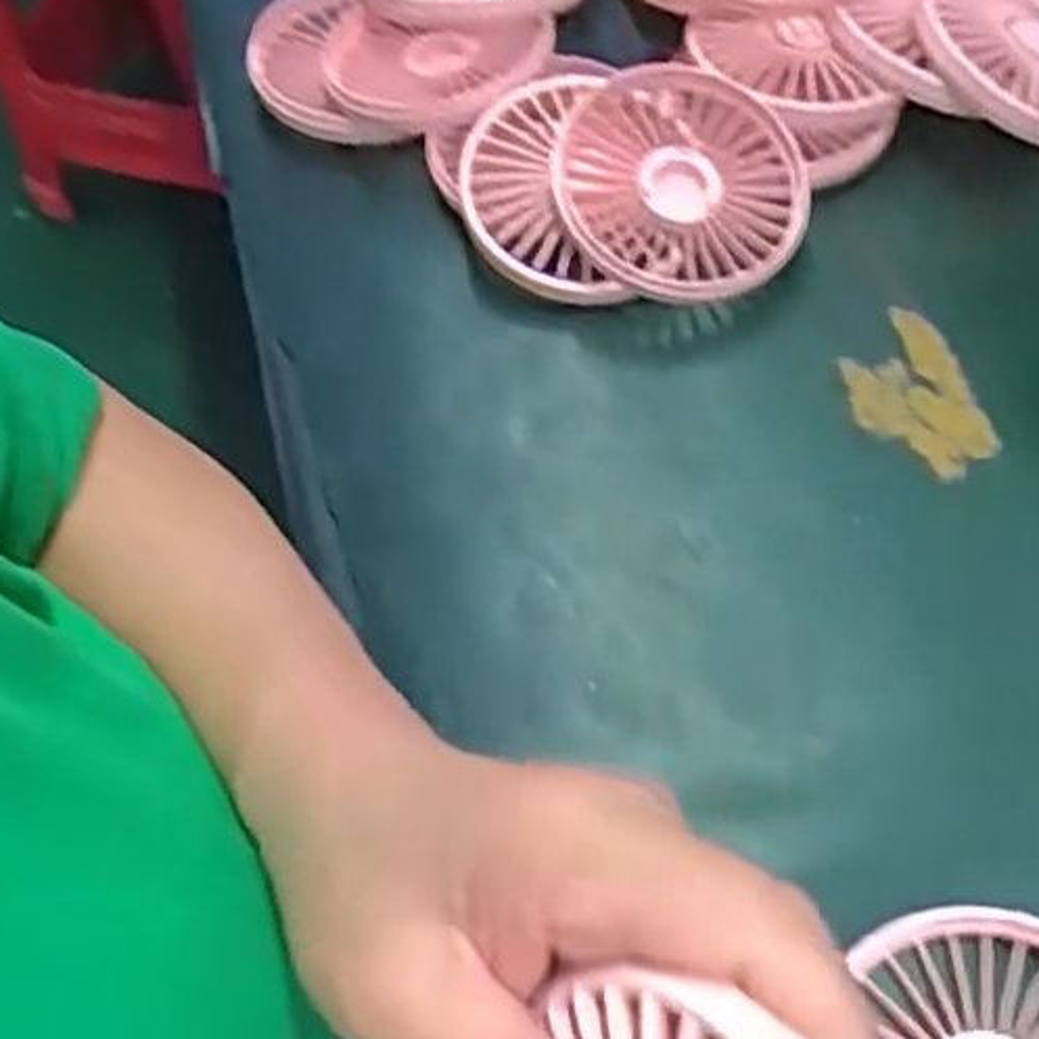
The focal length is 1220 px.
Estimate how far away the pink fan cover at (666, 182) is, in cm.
43.0
